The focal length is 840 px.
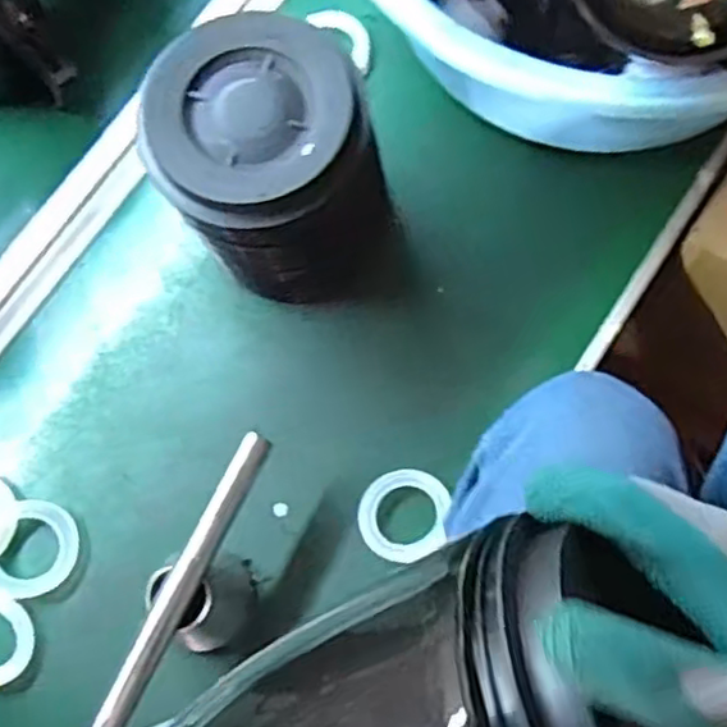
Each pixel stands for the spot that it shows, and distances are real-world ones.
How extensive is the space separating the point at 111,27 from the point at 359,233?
269mm

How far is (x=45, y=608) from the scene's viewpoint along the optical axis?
0.526 m

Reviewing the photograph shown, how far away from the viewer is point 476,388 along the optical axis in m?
0.553

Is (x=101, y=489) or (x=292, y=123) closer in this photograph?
(x=292, y=123)

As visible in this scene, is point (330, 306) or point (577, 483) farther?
point (330, 306)

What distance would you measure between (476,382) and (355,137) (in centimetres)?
18.4

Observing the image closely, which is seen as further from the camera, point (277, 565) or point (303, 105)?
point (277, 565)

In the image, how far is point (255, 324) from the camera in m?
0.567

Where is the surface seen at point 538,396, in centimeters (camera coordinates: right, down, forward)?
(9.2, 1.7, 43.2)

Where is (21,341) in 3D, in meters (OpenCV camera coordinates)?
(-0.229, -0.014, 0.589)

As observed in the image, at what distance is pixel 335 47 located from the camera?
0.453 metres

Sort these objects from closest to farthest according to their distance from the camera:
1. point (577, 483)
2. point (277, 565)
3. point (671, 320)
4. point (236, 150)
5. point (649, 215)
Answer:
point (577, 483)
point (236, 150)
point (277, 565)
point (649, 215)
point (671, 320)

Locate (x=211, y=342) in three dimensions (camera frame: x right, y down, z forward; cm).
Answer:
(-9.9, -1.3, 56.6)

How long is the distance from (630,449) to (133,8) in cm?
51.9

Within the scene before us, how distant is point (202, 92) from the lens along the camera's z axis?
0.463m

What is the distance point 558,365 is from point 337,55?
0.800 feet

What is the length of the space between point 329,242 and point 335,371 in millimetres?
85

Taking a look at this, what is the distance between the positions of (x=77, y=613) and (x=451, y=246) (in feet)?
1.114

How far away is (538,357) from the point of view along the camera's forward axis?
0.562 meters

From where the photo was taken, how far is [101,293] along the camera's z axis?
1.944 ft

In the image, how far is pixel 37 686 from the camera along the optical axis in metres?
0.516

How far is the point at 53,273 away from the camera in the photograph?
0.596 m

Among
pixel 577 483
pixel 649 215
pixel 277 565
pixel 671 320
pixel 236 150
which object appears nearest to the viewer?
pixel 577 483
